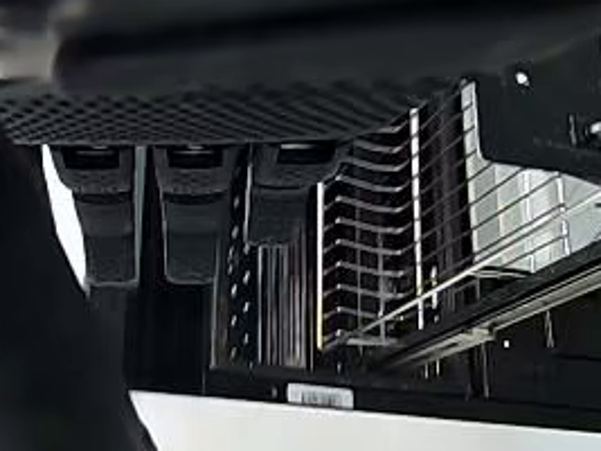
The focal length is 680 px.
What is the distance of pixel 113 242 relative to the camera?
6.34 inches

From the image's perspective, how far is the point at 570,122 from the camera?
0.32 metres

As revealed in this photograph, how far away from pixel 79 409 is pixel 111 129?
3.9 centimetres

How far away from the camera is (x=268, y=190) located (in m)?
0.15

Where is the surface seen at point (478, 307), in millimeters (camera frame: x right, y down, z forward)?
(121, 60, 514)

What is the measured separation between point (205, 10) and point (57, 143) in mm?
42

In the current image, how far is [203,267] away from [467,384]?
21.33 inches

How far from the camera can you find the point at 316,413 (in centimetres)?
58.6

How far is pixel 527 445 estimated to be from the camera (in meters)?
0.66

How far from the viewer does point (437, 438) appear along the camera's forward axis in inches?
24.65

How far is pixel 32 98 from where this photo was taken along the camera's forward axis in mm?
70

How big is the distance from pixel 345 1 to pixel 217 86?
14 mm

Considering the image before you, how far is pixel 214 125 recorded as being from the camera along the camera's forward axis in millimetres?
85

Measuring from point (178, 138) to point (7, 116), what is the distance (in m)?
0.02

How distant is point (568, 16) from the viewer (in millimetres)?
61

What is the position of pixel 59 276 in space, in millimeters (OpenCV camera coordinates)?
(-20, 4, 55)

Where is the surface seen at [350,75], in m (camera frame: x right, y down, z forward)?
(0.004, -0.012, 0.062)
